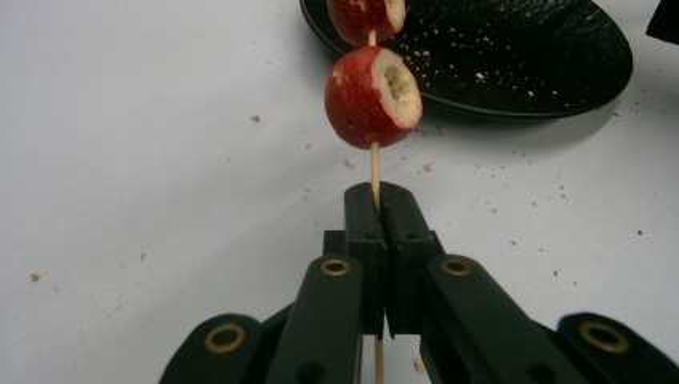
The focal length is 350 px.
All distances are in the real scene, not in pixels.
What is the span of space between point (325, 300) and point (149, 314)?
8.8 cm

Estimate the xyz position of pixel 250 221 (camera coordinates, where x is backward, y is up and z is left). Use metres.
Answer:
(-0.143, -0.012, 0.037)

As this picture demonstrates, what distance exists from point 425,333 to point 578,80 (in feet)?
0.64

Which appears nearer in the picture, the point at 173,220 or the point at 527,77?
the point at 173,220

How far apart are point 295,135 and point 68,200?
0.10 metres

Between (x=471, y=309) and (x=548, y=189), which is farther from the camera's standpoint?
(x=548, y=189)

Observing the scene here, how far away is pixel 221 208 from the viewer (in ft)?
0.48

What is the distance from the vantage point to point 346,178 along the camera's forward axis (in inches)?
6.33

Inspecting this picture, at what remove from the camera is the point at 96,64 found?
19.1 centimetres

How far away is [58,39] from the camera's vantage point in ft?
0.66

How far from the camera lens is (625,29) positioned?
10.85 inches

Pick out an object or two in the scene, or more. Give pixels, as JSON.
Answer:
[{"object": "skewer", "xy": [373, 170]}]

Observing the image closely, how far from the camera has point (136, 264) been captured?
0.420 feet

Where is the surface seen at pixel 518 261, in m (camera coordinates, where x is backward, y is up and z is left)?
(-0.144, -0.029, -0.074)

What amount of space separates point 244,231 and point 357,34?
0.279ft

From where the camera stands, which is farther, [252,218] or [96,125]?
[96,125]

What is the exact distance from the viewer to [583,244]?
152 millimetres

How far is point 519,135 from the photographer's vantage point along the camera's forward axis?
19.0 cm
